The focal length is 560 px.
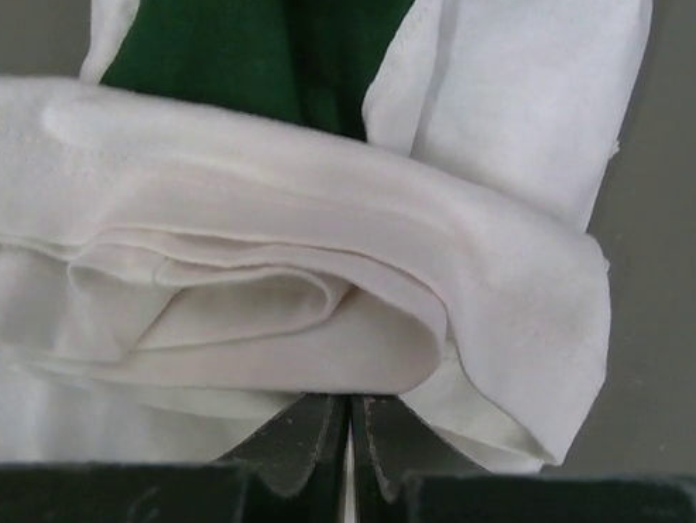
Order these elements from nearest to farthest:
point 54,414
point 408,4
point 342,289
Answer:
point 342,289
point 408,4
point 54,414

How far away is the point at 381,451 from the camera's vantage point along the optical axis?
7.9cm

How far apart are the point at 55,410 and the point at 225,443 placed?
2.03 inches

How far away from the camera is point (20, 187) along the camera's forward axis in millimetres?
130

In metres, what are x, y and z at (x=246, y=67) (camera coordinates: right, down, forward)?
(-0.026, -0.050, 0.145)

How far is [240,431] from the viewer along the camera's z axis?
0.16 meters

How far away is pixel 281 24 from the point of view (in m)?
0.15

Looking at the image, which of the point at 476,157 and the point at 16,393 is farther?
the point at 16,393

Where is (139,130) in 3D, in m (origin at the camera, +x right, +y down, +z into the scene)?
(-0.047, -0.029, 0.127)

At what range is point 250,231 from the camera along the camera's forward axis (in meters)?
0.12

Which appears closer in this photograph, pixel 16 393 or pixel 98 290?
pixel 98 290

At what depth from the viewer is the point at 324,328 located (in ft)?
0.39

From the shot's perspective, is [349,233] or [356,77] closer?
[349,233]

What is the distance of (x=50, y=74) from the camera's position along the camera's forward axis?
18.6 cm

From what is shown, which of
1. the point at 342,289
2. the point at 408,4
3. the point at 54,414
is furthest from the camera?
the point at 54,414

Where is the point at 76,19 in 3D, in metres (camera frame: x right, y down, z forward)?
(-0.088, -0.078, 0.183)

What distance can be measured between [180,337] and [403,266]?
0.179 feet

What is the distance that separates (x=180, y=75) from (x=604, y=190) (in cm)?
13.4

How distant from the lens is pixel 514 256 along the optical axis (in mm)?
128

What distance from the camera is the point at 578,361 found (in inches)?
5.20

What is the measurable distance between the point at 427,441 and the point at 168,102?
3.73 inches

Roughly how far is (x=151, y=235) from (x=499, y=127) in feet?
0.30
